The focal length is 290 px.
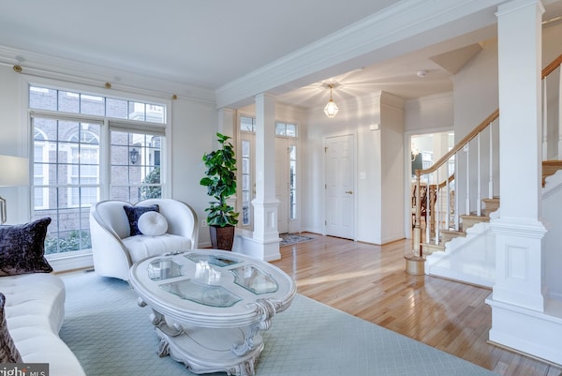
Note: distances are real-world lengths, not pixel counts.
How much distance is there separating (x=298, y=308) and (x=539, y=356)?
1.69 meters

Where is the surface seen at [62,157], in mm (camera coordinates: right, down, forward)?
(-2838, -392, 3822)

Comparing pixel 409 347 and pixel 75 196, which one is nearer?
pixel 409 347

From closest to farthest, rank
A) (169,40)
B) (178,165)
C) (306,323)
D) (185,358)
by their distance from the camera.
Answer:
(185,358)
(306,323)
(169,40)
(178,165)

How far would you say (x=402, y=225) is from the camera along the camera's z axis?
5667 mm

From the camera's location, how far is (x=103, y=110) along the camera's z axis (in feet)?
13.4

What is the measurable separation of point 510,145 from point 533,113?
232 millimetres

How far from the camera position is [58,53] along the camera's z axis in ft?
11.7

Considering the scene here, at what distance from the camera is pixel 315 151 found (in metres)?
6.34

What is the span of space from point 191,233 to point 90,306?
1.25m

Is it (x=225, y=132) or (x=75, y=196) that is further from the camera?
(x=225, y=132)

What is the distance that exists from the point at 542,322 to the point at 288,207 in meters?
4.69

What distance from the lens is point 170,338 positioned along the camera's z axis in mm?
1910

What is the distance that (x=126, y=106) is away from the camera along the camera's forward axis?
169 inches

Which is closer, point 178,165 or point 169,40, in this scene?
point 169,40

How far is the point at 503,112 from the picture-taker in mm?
2017

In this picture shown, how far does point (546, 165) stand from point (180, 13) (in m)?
3.73

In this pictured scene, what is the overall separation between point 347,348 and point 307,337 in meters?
0.30

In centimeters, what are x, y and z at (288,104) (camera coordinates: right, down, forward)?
(17, -172, 600)

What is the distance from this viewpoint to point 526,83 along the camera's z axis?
191 centimetres

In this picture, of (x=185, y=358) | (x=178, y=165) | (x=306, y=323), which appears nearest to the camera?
(x=185, y=358)

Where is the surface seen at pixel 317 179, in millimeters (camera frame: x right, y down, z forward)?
(802, -186, 6311)

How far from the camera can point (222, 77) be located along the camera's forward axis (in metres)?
4.38
